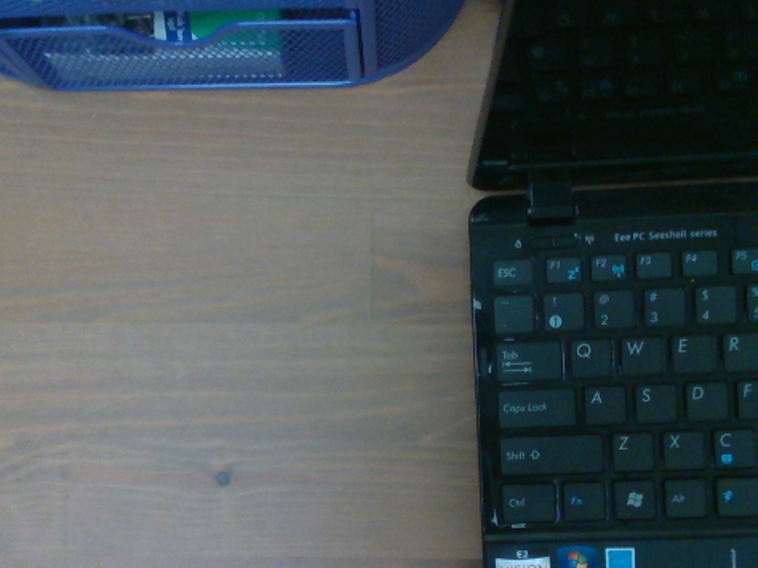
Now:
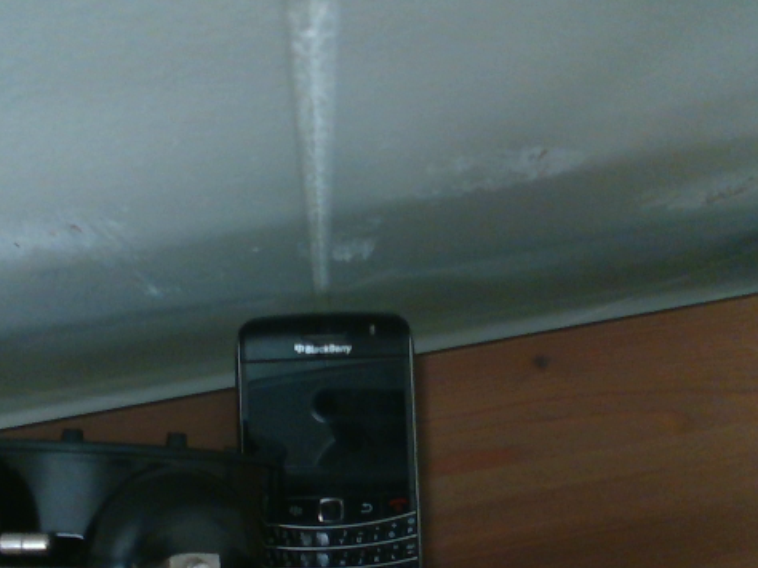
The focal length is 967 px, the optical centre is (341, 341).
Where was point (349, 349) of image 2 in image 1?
out of view
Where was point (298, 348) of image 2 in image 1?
out of view
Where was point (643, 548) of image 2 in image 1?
out of view
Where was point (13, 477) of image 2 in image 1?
out of view
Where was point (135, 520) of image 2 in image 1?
out of view
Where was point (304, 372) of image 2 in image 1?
out of view
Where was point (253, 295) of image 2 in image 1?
out of view
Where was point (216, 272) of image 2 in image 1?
out of view
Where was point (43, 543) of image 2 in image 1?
out of view
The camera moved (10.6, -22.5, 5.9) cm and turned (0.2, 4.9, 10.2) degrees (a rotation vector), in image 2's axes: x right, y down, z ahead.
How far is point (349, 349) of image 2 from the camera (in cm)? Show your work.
Match in image 1: out of view, so can't triangulate
Depth by eye ≈ 32.3 cm
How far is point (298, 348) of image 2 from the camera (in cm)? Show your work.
Match in image 1: out of view, so can't triangulate
Depth by eye ≈ 32.2 cm
